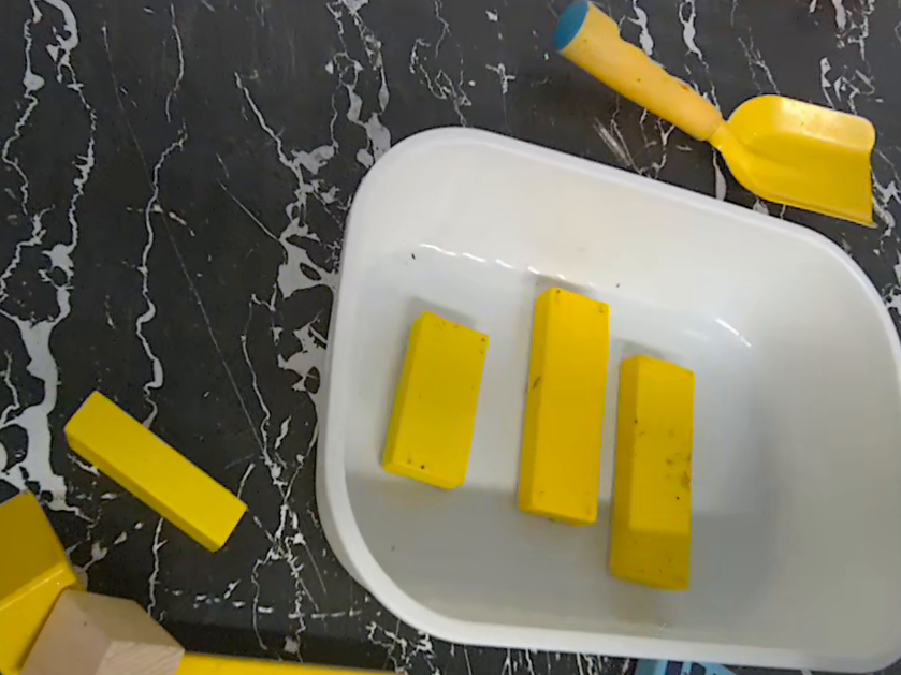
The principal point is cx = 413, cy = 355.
Relative to the camera, what is the 3D location of the yellow toy shovel? Give three values in centimeters along the axes x forward, y right, z down.
Answer: [39.2, 21.7, -10.2]
